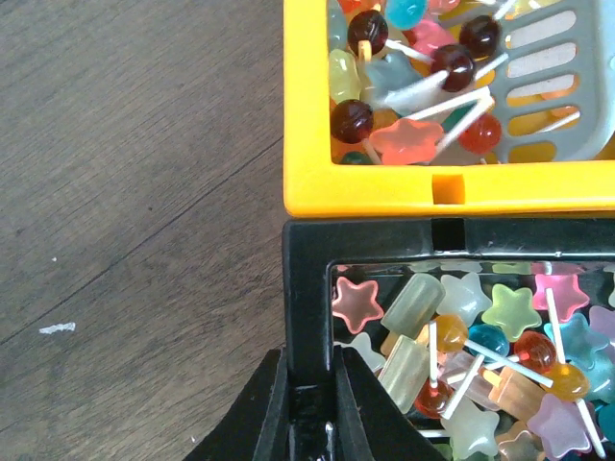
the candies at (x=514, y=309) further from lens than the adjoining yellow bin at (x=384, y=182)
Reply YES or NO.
YES
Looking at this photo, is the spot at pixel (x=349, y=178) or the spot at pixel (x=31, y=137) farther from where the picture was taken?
the spot at pixel (x=31, y=137)
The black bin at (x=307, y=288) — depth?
about 0.080m
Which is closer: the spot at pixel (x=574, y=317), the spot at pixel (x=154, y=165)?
the spot at pixel (x=574, y=317)
